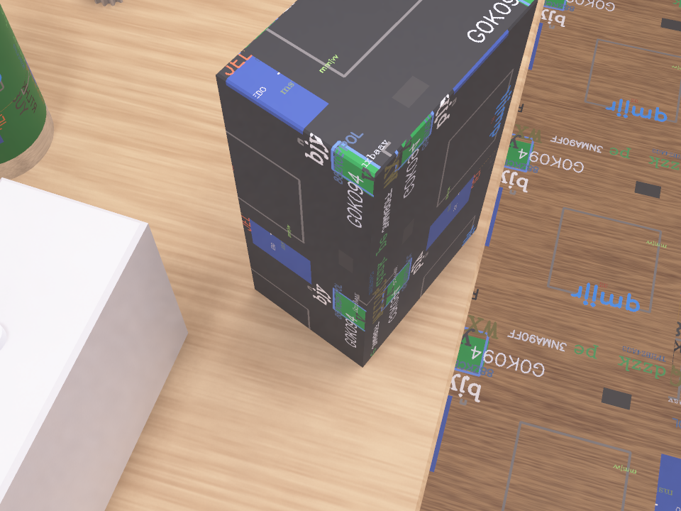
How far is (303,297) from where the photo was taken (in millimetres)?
407

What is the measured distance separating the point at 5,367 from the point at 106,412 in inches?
2.27

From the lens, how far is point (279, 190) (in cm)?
33.8

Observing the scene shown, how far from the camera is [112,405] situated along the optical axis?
36.3cm

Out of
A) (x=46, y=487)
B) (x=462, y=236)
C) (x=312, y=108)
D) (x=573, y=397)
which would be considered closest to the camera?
(x=312, y=108)

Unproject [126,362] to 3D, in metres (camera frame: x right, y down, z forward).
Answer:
(-0.087, 0.044, 0.364)

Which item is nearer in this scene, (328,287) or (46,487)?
(46,487)

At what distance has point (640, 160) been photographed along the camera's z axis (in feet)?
5.203

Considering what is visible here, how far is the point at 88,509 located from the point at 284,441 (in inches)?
3.56

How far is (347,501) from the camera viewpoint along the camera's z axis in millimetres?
396

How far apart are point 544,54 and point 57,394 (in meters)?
1.540

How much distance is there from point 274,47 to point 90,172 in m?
0.208

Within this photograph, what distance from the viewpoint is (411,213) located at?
1.125ft

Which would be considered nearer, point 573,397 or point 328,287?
point 328,287

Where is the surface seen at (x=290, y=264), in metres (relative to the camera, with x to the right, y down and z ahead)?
(-0.022, 0.004, 0.388)

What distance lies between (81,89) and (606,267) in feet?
3.756

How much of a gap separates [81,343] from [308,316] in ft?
0.431

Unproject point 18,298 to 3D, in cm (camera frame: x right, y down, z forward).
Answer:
(-11.7, 1.6, 32.4)

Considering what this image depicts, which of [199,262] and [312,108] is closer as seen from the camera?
[312,108]

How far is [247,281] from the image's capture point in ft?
1.473

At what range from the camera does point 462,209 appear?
41.0 centimetres

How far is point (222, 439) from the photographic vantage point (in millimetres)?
410

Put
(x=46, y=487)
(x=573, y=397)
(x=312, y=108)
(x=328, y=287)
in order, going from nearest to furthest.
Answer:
(x=312, y=108), (x=46, y=487), (x=328, y=287), (x=573, y=397)
